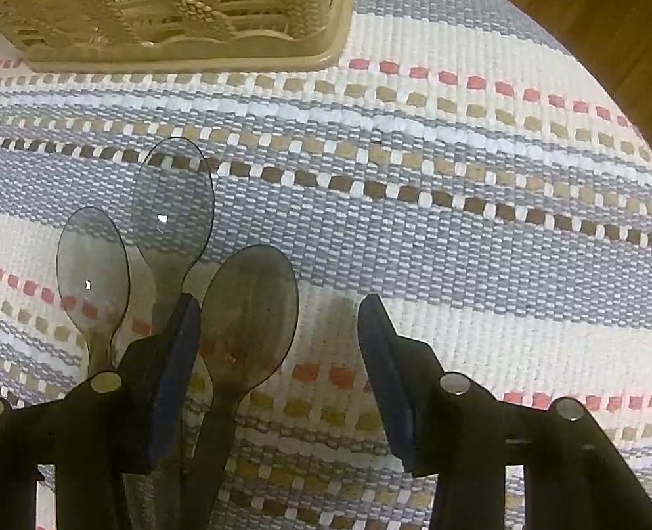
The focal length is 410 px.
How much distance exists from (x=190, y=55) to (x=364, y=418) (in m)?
0.162

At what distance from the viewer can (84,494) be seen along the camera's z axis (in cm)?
4.7

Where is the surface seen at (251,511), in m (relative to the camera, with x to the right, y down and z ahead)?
(-0.025, 0.095, 0.131)

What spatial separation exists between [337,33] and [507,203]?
0.099m

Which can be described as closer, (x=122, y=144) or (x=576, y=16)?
(x=122, y=144)

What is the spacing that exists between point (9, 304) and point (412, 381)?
0.178m

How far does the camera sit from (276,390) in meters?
0.138

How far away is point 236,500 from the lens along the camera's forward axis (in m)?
0.132

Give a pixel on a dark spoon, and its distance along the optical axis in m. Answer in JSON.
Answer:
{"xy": [248, 316], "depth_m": 0.142}

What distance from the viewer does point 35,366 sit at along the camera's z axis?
0.143 metres

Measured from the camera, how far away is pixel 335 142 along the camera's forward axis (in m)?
0.150

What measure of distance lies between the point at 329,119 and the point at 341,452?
12.5 centimetres

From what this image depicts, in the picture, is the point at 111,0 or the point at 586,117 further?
the point at 586,117

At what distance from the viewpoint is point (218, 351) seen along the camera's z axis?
0.141m

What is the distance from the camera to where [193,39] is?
13.9 cm

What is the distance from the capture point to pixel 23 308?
0.147 m

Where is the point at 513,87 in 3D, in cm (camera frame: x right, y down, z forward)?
(8.3, -7.3, 14.9)

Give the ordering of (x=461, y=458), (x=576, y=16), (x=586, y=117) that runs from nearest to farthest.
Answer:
(x=461, y=458)
(x=586, y=117)
(x=576, y=16)
